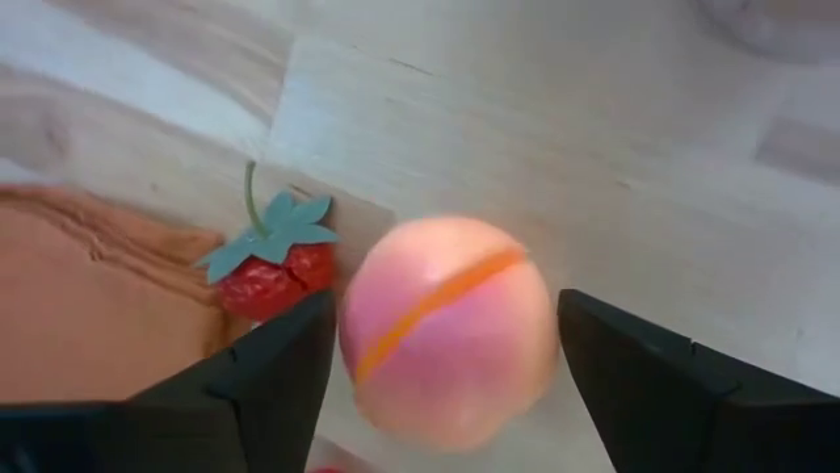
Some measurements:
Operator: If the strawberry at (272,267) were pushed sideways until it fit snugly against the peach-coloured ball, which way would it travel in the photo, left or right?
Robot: Right
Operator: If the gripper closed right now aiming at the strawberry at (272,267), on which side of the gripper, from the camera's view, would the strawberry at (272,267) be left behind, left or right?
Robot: Left
